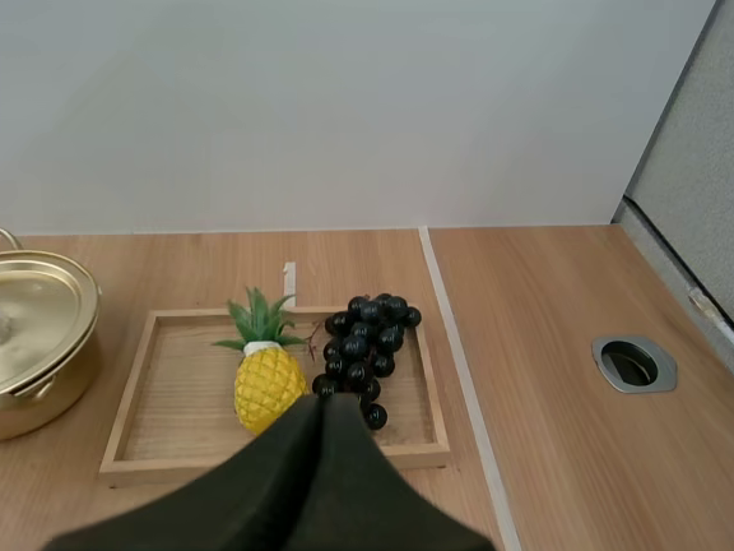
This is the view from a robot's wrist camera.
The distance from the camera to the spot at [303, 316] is 48 centimetres.
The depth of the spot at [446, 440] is 39 centimetres.
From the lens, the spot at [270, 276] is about 55 centimetres away.
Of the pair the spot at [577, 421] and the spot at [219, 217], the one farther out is the spot at [219, 217].
